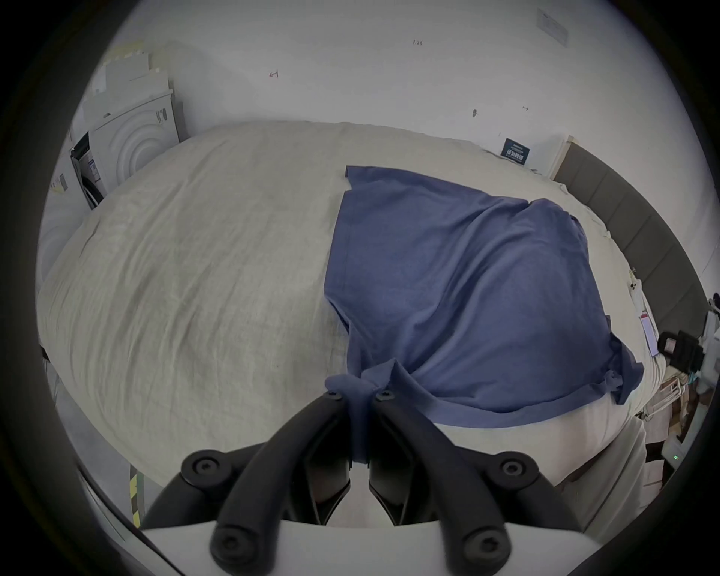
| farther of pixel <342, 256> and pixel <402, 308> | pixel <342, 256> |
| farther of pixel <471, 301> and pixel <516, 401> | pixel <471, 301> |
| farther of pixel <201, 362> and pixel <483, 357> | pixel <483, 357> |
| range to pixel <456, 330> (meters) | 0.191 |
| point-to-point distance pixel <471, 301>–pixel <342, 256> (meters) | 0.153 |
